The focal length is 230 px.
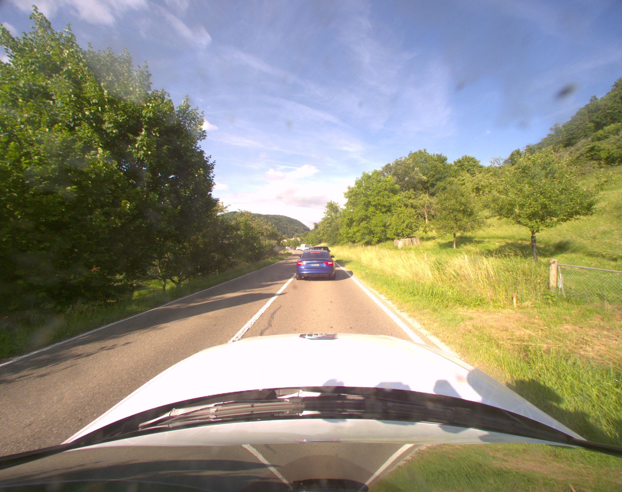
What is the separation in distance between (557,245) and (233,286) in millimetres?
17666

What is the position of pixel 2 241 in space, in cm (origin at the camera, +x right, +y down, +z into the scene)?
(-570, -7, 424)

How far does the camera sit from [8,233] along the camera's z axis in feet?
14.1

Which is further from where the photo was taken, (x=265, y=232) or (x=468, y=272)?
(x=265, y=232)

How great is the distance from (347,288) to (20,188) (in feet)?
27.0

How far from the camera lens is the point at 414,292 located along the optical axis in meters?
6.90

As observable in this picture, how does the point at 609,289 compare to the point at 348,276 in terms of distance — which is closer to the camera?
the point at 609,289

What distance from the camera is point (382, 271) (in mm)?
11312

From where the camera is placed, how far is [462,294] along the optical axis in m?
6.37

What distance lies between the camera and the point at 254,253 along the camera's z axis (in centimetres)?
2418

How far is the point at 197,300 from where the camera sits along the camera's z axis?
692 cm

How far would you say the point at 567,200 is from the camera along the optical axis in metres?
8.37

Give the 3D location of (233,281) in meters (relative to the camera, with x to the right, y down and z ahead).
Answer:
(-3.75, 1.67, 10.69)

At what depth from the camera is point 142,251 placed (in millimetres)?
7024

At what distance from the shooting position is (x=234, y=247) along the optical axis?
48.7ft

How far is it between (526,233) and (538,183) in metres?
10.3

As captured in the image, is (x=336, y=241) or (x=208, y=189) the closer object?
(x=208, y=189)

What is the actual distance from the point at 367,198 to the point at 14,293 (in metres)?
34.5

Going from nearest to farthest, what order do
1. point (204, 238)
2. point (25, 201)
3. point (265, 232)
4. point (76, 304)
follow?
point (25, 201)
point (76, 304)
point (204, 238)
point (265, 232)

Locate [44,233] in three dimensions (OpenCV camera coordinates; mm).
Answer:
(-6081, -250, 5225)

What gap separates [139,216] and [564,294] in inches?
494

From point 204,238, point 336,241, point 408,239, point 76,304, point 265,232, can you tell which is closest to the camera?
point 76,304

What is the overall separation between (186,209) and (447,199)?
1857 cm
